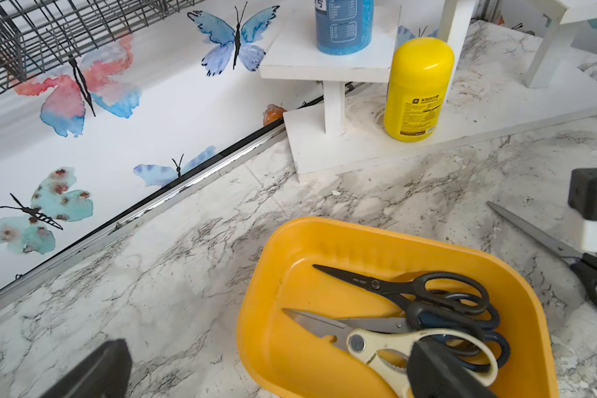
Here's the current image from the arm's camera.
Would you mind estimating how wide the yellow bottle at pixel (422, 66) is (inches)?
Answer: 2.8 inches
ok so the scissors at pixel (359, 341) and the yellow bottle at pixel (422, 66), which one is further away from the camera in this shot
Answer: the yellow bottle
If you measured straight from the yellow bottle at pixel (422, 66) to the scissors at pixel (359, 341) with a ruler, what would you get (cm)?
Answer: 30.4 centimeters
